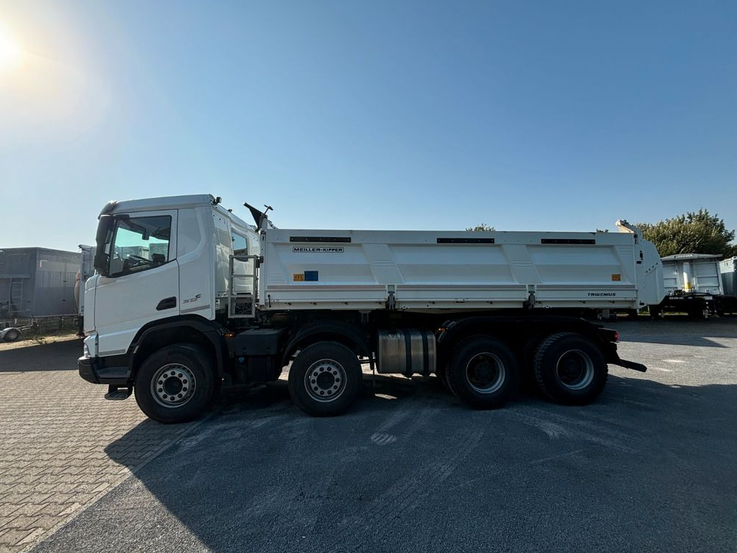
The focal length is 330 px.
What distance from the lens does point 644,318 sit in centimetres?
1758

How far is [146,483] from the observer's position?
3.23 metres

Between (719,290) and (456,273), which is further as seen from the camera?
(719,290)

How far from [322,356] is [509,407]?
9.78 ft

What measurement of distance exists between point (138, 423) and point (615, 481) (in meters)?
5.94

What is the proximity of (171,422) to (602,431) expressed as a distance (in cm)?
584

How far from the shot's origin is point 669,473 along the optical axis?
3203 mm

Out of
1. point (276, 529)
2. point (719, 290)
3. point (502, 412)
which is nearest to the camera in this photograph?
point (276, 529)

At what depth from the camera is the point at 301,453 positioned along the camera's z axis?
3.71m

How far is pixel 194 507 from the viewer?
283cm

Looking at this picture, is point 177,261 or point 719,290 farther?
point 719,290

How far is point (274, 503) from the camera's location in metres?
2.86

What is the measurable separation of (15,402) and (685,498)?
9.54m

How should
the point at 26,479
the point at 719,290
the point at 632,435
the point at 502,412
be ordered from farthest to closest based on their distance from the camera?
1. the point at 719,290
2. the point at 502,412
3. the point at 632,435
4. the point at 26,479

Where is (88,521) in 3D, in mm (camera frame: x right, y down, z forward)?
(-2301, 2008, 2694)

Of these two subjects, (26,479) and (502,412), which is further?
(502,412)

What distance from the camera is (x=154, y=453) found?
3850mm

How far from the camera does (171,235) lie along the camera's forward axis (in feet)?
15.8

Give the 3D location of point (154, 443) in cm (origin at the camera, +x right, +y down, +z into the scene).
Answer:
(-269, 210, 412)

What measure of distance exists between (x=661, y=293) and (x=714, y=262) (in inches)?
608

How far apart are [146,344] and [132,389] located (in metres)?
0.91

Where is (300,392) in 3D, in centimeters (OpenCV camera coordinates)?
(-99, 168, 476)

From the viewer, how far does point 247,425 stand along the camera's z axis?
4.56 m
